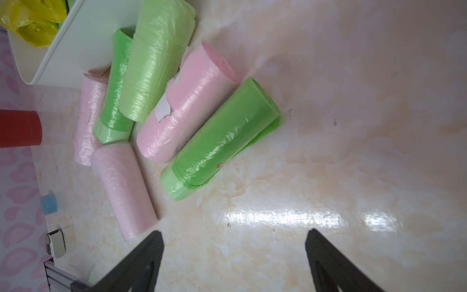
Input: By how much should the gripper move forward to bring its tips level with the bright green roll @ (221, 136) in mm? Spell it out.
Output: seventy-seven millimetres
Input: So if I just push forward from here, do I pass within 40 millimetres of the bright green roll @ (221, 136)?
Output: yes
